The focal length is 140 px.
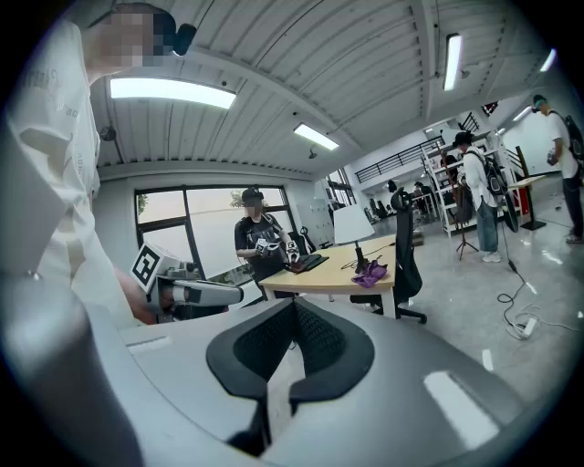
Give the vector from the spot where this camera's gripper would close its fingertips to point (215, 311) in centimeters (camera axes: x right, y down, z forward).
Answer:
(-12.1, 7.9, 8.0)

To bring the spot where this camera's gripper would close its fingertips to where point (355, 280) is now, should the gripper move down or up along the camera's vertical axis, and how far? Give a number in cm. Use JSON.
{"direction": "down", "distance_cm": 18.6}

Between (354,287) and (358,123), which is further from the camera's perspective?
(358,123)

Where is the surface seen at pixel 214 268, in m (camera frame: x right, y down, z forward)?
(-1.476, 0.715, 2.300)

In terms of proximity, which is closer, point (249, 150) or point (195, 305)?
point (195, 305)

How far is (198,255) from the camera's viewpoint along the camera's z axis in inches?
84.20

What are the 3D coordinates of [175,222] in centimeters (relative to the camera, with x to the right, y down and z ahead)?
(-207.4, -14.2, 196.4)

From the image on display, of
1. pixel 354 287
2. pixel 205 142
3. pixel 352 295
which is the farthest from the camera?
pixel 205 142

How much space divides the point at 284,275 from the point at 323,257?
1.301 feet

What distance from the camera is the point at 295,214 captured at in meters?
3.83

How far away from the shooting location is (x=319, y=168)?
4.22 metres

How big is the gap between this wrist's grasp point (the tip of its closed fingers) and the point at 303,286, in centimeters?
73.6

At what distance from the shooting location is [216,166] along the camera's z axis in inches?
91.80

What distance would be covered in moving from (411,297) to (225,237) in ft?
10.11

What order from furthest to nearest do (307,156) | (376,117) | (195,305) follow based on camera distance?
1. (307,156)
2. (376,117)
3. (195,305)

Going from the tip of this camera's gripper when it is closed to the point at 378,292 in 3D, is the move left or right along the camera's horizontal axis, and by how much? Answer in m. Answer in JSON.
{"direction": "right", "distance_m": 0.377}

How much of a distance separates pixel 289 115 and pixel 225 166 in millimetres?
1563

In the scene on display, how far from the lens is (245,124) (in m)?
1.75

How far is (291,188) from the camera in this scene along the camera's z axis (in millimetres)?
3802

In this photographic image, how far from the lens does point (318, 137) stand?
205.6 cm

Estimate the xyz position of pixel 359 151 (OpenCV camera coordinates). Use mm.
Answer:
(1837, -2227, 3384)

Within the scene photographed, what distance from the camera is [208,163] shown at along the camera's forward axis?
87.48 inches

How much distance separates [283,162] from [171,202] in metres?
2.65

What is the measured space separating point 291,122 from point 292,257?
224.4 cm

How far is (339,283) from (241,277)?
2.45m

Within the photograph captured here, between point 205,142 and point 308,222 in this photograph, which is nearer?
point 205,142

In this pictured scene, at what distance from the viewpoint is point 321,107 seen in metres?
1.77
